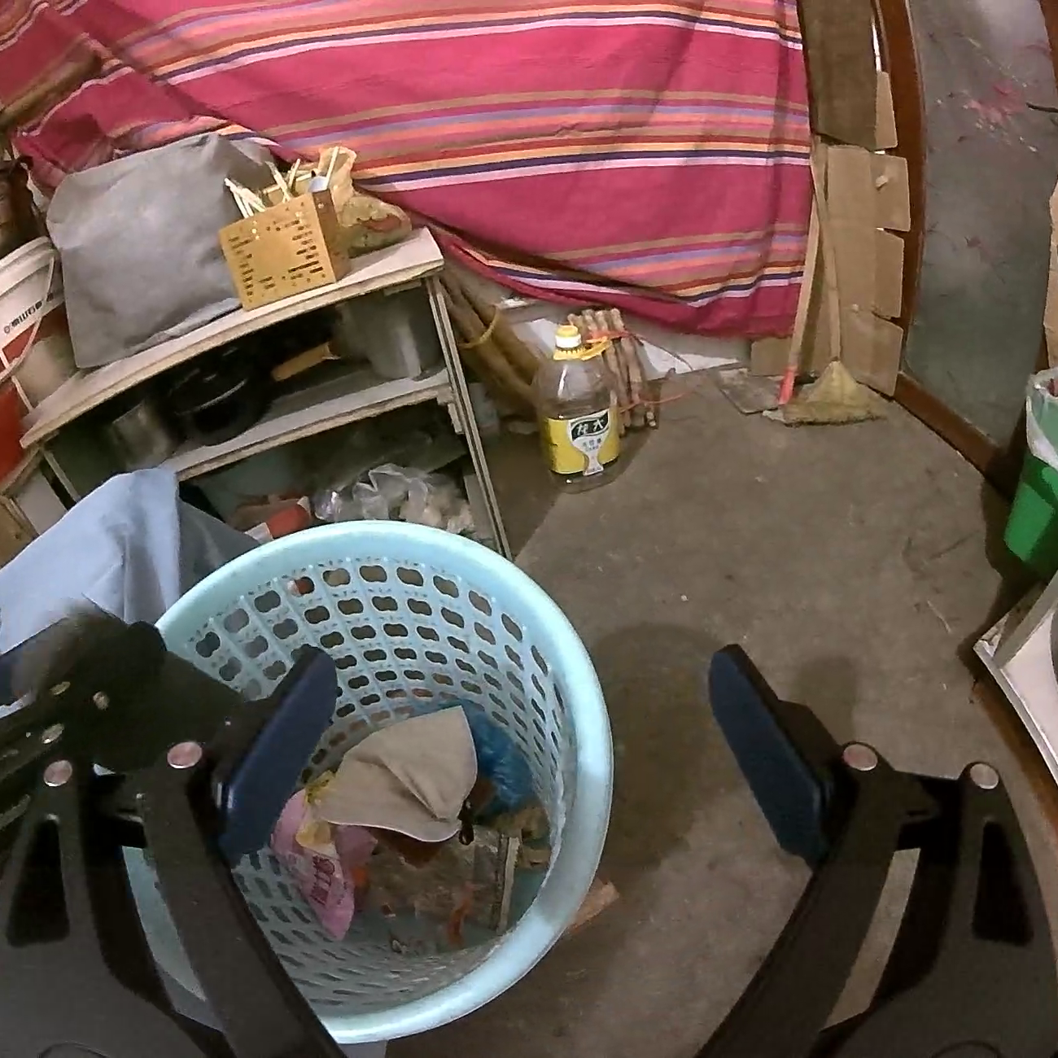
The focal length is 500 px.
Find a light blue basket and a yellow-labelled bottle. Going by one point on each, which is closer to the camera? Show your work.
Light blue basket: pixel (420, 615), depth ≈ 29.0 cm
Yellow-labelled bottle: pixel (579, 413), depth ≈ 94.2 cm
Compare the depths: 29.0 < 94.2
Closer to the camera: light blue basket
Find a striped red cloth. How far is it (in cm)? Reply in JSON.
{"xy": [605, 152], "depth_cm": 79.7}
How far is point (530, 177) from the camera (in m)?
0.806
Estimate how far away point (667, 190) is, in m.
0.872
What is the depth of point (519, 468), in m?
1.124
